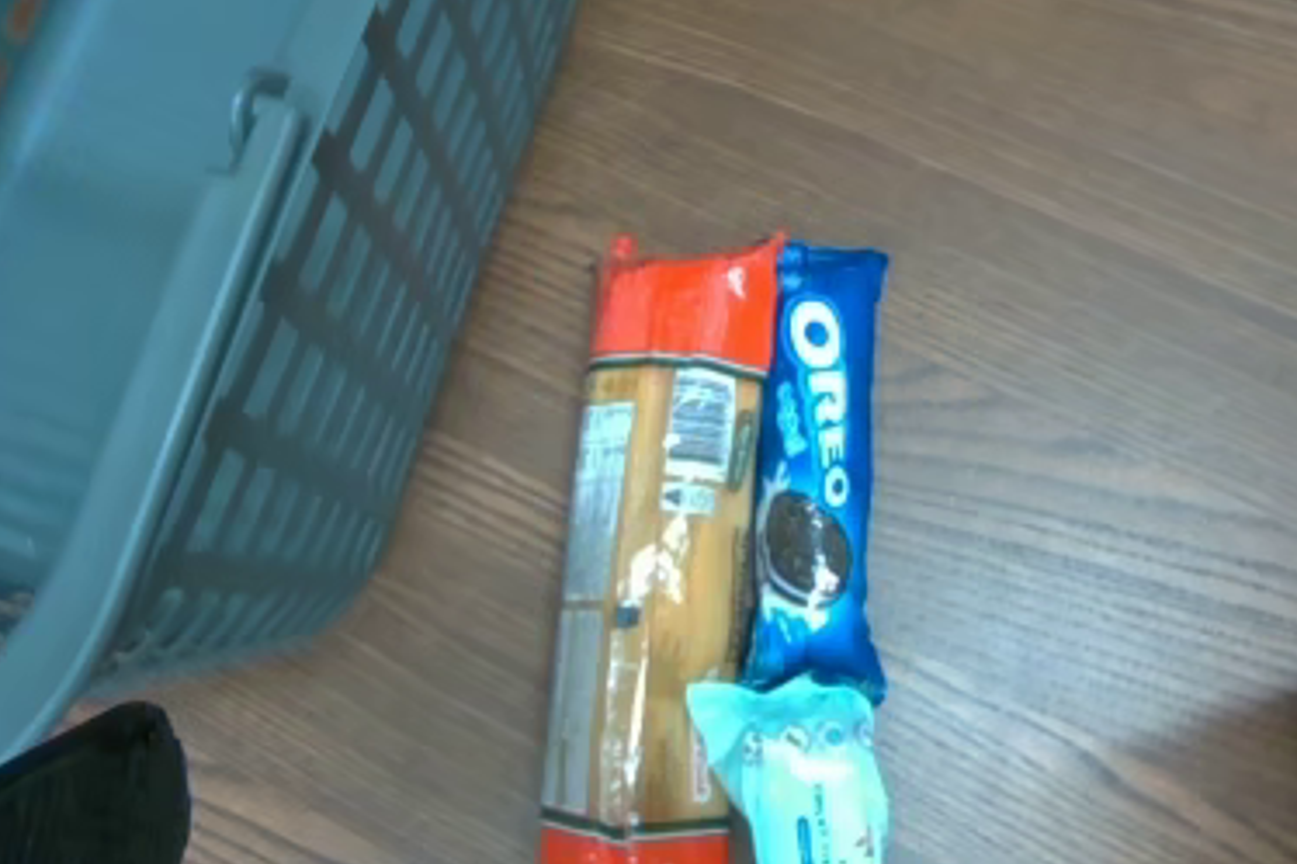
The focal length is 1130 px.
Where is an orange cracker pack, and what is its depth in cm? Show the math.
Location: (653, 629)
Edges: (563, 606), (743, 617)
Apparent size = √((743 − 563)² + (617 − 606)²) = 180 px
Real size ≈ 7.1 cm
Depth = focal length × real size ÷ apparent size = 1130 × 7.1 ÷ 180 = 44.6 cm
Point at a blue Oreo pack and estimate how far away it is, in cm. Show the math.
Location: (813, 452)
Edges: (813, 674), (839, 252)
Apparent size = √((839 − 813)² + (674 − 252)²) = 423 px
Real size ≈ 17.7 cm
Depth = focal length × real size ÷ apparent size = 1130 × 17.7 ÷ 423 = 47.3 cm
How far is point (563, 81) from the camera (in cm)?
54.6
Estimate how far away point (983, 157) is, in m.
0.54
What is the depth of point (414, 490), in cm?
49.4
